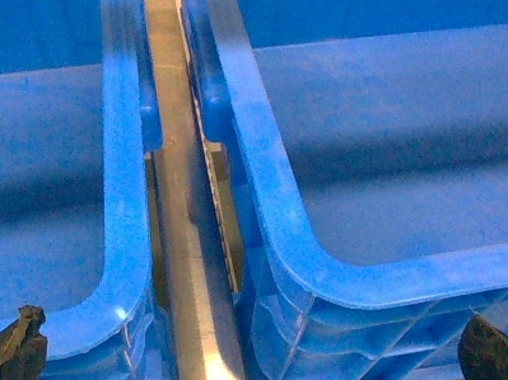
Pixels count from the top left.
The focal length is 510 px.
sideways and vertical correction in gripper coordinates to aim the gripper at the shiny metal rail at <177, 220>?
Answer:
Left: 33 mm, down: 106 mm
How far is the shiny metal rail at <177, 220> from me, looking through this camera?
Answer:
About 351 mm
